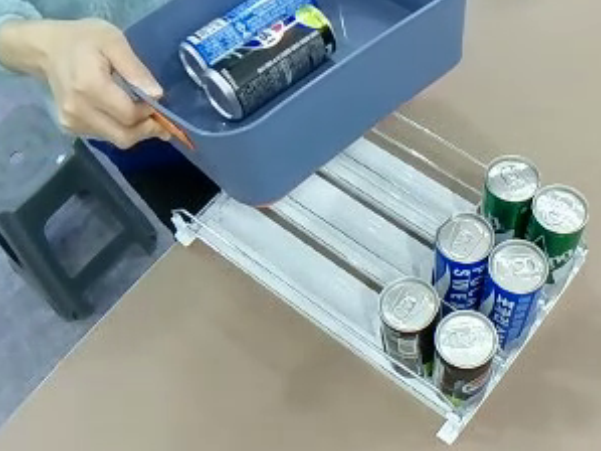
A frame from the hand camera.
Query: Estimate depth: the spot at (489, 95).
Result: About 0.863 m
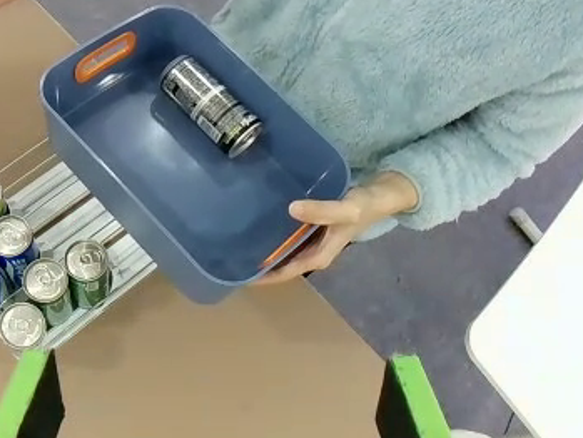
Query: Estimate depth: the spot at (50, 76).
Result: About 0.548 m
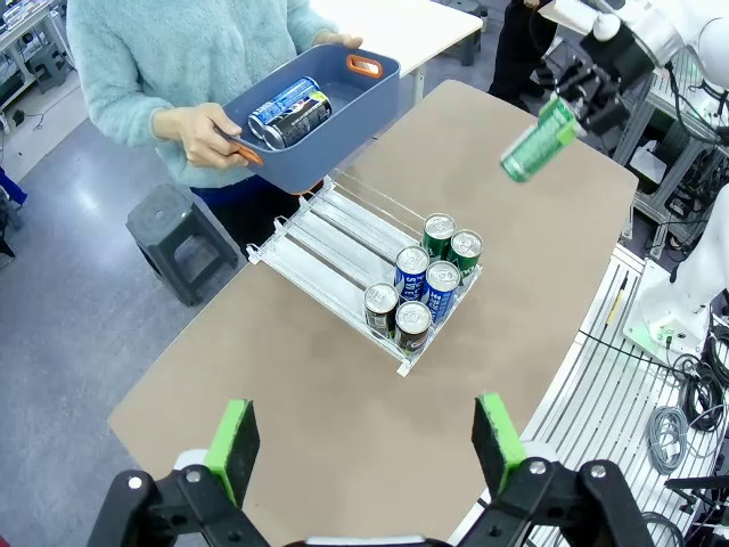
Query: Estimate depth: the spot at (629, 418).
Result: About 0.733 m
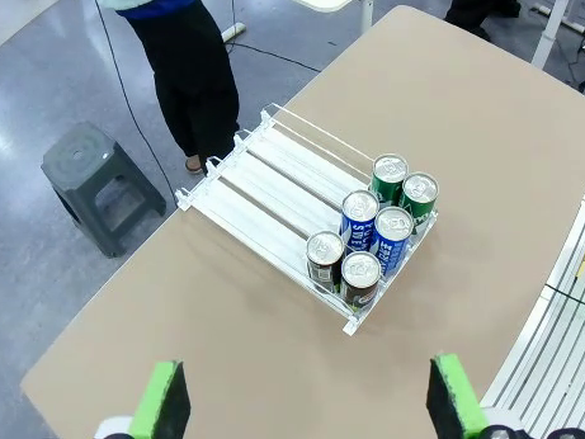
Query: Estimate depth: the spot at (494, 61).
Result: About 0.934 m
